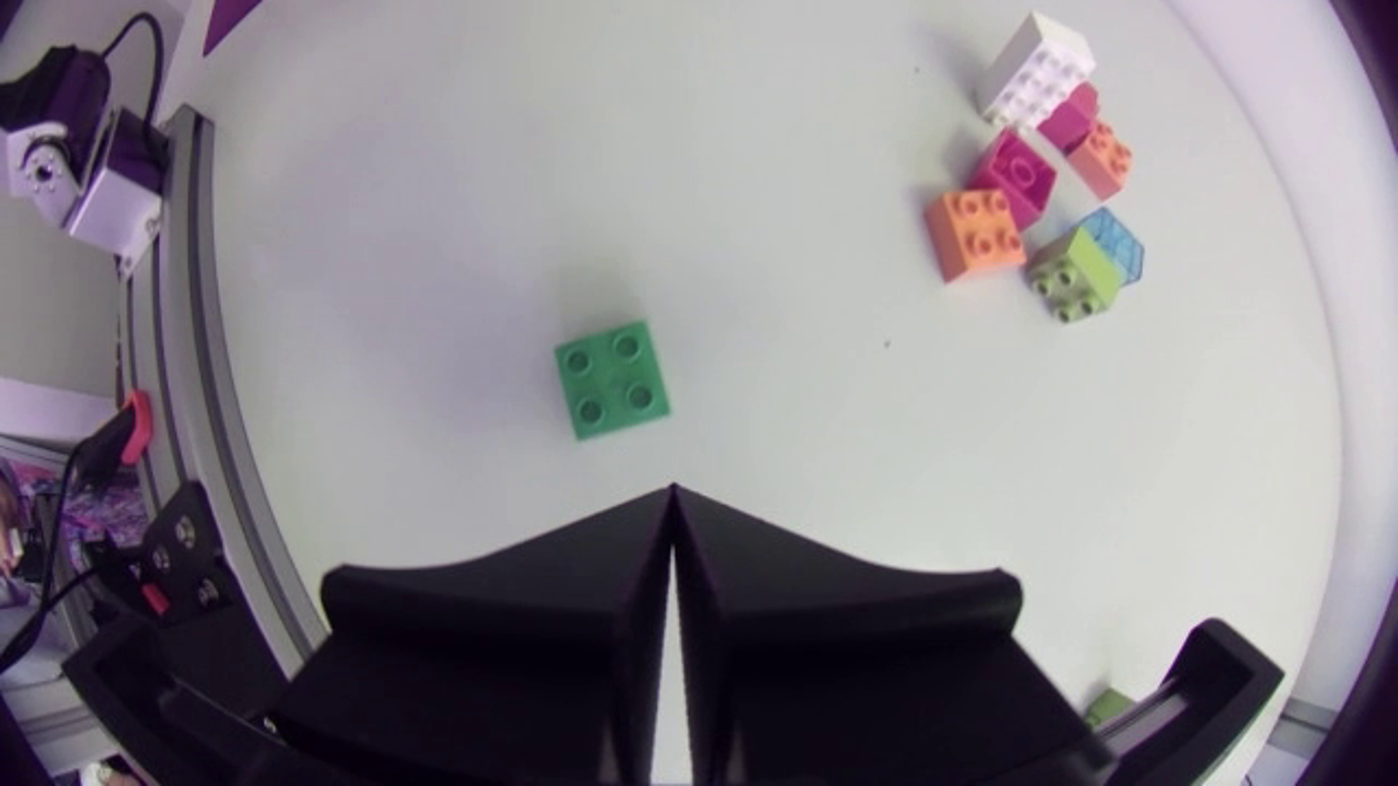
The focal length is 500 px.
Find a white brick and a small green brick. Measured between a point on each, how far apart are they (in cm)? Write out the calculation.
White brick: pixel (1038, 64), depth: about 13.7 cm
Small green brick: pixel (612, 376), depth: about 15.5 cm
Offset in the image plane: about 21.3 cm
Depth offset = 15.5 - 13.7 = 1.8 cm
Straight-line distance = sqrt(offset in the image plane^2 + depth offset^2) = sqrt(21.3^2 + 1.8^2) = 21.4 cm
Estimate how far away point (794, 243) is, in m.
0.179
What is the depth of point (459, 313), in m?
0.179
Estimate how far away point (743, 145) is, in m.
0.185
